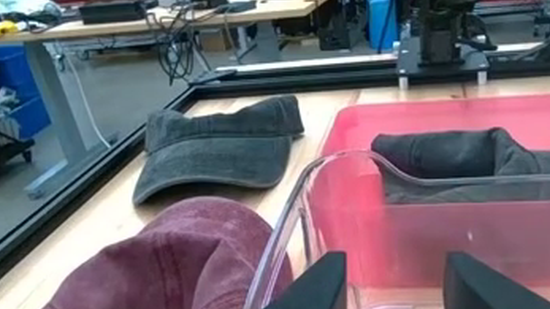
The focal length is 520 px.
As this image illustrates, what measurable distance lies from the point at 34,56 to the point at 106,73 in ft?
4.752

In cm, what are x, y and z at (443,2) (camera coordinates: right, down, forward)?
(21.7, -19.6, 64.9)

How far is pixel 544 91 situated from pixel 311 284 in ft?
2.129

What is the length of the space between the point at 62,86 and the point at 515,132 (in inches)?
97.75

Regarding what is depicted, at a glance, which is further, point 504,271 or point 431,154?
point 431,154

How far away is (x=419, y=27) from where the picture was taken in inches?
27.95

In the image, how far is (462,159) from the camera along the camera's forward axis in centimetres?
37.7

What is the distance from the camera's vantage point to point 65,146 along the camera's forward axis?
2.644m

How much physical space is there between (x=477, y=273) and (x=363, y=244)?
0.242 metres

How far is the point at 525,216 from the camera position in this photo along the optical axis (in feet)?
0.942

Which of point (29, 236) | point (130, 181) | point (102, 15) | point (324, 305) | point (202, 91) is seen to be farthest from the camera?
point (102, 15)

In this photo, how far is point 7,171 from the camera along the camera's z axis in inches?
116.32

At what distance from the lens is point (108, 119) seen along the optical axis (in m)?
2.982

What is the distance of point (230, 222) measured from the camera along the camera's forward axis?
0.377m

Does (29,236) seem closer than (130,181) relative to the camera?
Yes

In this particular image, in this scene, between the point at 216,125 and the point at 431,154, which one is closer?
the point at 431,154

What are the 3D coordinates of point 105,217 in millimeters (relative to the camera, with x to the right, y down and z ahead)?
(-151, 59, 491)

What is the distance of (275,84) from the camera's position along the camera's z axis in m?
0.802

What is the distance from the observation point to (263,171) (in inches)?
19.81

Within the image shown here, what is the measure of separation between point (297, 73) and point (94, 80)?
3.273 m

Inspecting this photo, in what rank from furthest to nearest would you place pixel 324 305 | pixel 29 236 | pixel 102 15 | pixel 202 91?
pixel 102 15 > pixel 202 91 > pixel 29 236 > pixel 324 305

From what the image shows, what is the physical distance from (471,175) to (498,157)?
0.078 feet

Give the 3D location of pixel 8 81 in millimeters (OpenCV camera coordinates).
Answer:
(-1452, -395, 3110)
